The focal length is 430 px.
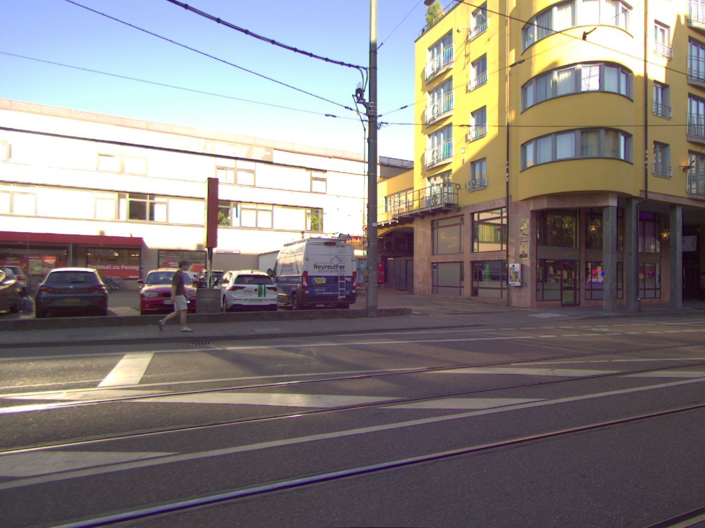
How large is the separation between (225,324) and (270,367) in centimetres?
509

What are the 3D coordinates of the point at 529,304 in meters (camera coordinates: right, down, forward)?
(8.35, 1.82, 19.95)

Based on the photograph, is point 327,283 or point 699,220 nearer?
point 327,283

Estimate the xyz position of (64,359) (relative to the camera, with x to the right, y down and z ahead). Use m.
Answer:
(-6.94, 2.22, 10.90)

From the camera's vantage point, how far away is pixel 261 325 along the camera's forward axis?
1490 centimetres

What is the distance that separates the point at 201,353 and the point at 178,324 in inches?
38.3

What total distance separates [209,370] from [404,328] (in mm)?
7525

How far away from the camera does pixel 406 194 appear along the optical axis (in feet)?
105

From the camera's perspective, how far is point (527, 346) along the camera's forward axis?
11313 mm

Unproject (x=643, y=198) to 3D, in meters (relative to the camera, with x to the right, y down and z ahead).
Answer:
(13.27, -2.88, 19.05)

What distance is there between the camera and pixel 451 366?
8.97 meters

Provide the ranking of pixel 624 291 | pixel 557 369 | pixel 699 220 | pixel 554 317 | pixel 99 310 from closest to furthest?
pixel 557 369
pixel 99 310
pixel 554 317
pixel 624 291
pixel 699 220

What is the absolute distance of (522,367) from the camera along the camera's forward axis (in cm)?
855

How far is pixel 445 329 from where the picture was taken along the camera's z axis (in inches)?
593

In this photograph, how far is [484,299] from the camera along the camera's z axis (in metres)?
22.9

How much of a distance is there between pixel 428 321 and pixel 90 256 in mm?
21077

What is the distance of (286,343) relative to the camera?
1251 cm

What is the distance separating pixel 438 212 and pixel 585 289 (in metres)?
8.75

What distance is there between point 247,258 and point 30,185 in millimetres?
13313

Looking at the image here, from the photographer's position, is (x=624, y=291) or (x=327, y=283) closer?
(x=327, y=283)

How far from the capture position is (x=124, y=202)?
96.0 ft

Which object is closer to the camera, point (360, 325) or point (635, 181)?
point (360, 325)

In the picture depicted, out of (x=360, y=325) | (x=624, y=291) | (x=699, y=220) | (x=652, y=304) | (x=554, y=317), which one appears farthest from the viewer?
(x=699, y=220)
